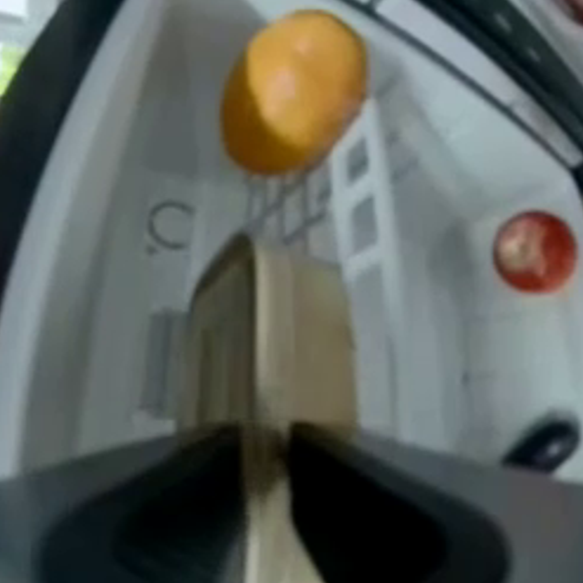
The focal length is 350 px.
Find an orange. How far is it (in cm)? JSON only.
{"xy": [296, 88], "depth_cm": 14.7}
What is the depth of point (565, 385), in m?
0.265
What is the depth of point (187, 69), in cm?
22.3
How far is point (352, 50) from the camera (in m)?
0.142
